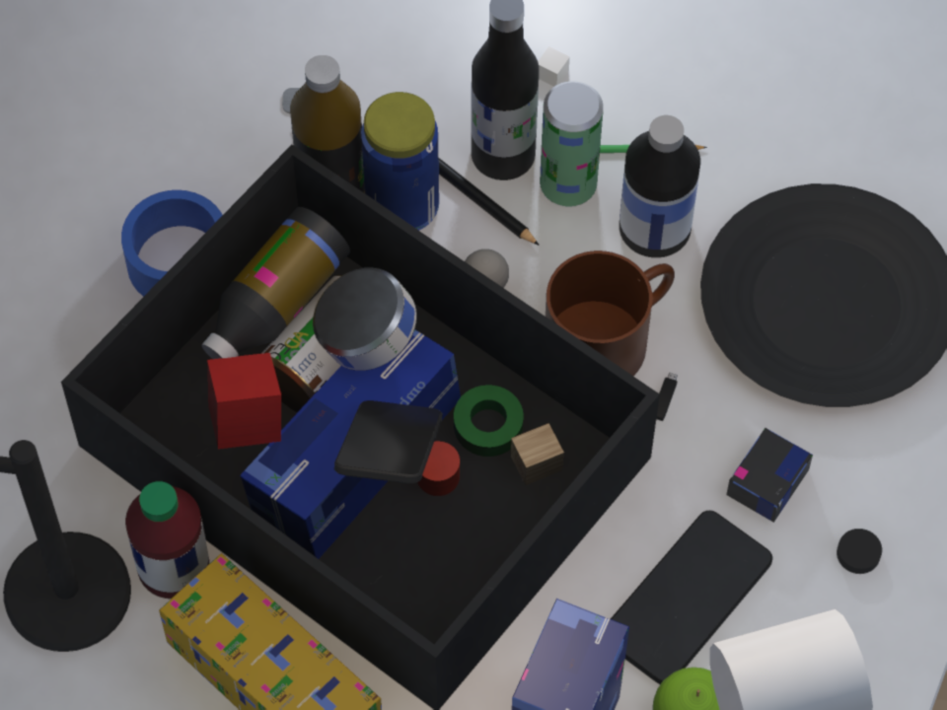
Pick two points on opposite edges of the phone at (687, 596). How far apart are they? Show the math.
Real span ≈ 7.5 cm
Edges: (653, 568), (721, 624)
Span in the image = √((721 - 653)² + (624 - 568)²) = 88 px
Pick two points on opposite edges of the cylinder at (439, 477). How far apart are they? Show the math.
Real span ≈ 4.5 cm
Edges: (432, 495), (452, 447)
Span in the image = √((452 - 432)² + (495 - 447)²) = 52 px
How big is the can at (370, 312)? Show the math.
Real span ≈ 8.4 cm
Edges: (328, 353), (400, 285)
Span in the image = √((400 - 328)² + (353 - 285)²) = 99 px
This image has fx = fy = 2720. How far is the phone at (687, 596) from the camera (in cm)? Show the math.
Depth = focal length × real span / span in the image = 2720 × 7.5 / 88 = 231.8 cm
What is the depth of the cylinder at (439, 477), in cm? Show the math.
Depth = focal length × real span / span in the image = 2720 × 4.5 / 52 = 235.4 cm
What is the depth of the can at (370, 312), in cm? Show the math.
Depth = focal length × real span / span in the image = 2720 × 8.4 / 99 = 230.8 cm
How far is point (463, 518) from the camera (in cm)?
233.7
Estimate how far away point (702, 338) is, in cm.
242.5
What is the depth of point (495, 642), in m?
2.285
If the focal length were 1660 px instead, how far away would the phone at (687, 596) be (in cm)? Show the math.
Depth = focal length × real span / span in the image = 1660 × 7.5 / 88 = 141.5 cm
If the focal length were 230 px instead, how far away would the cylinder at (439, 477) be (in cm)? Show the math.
Depth = focal length × real span / span in the image = 230 × 4.5 / 52 = 19.9 cm
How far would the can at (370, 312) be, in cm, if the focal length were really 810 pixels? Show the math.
Depth = focal length × real span / span in the image = 810 × 8.4 / 99 = 68.7 cm
